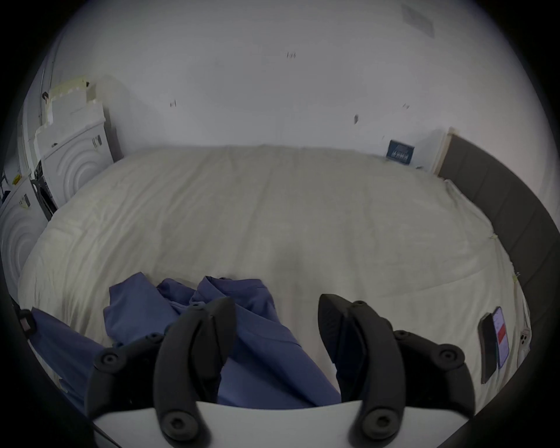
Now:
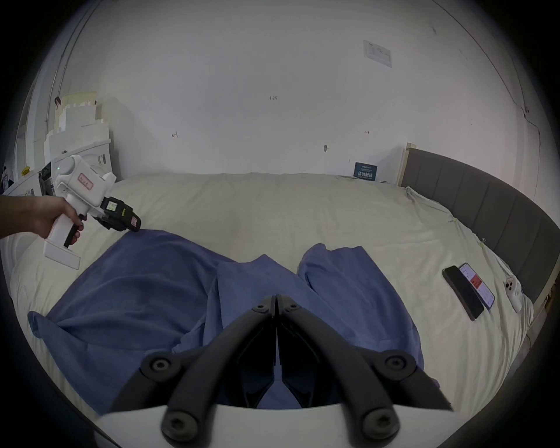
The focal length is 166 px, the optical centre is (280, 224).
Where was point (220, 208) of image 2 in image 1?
[211, 207]
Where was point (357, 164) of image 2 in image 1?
[392, 142]
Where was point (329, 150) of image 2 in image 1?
[358, 123]
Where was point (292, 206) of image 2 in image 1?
[313, 207]
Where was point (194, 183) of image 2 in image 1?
[190, 163]
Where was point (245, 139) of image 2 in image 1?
[256, 104]
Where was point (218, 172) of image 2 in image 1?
[224, 144]
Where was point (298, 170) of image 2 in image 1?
[321, 143]
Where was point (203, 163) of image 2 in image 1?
[207, 133]
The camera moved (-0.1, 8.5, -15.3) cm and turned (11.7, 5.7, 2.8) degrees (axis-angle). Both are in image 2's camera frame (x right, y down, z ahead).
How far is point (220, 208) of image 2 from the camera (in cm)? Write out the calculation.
Same point in image 1: (211, 207)
Lens distortion: small
Without the rotation = (211, 207) rotated by (-11.7, -5.7, -2.8) degrees = (191, 245)
Shift in y = 245 − 208 = 37 px
Pixels from centre = 245 − 224 = 21 px
Depth = (focal length × move down − pixels from centre × move ahead) ÷ shift = (166 × 8.5 − 21 × (-15.3)) ÷ 37 = (1411 − (-321.3)) ÷ 37 = 1732.3 ÷ 37 = 46.8 cm
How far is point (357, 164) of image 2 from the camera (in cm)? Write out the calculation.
Same point in image 1: (392, 142)
Lens distortion: too large to triangulate
Depth ≈ 98.7 cm
